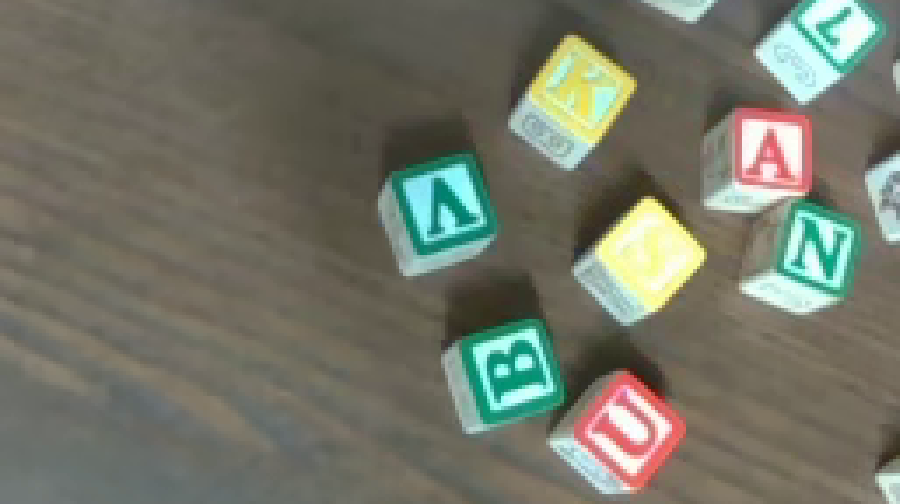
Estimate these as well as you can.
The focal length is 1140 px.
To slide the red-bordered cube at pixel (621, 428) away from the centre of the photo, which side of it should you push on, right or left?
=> Left.
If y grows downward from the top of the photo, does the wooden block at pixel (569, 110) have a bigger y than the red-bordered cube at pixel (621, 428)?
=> No.
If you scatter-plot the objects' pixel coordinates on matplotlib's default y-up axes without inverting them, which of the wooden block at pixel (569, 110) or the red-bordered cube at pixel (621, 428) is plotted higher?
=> The red-bordered cube.
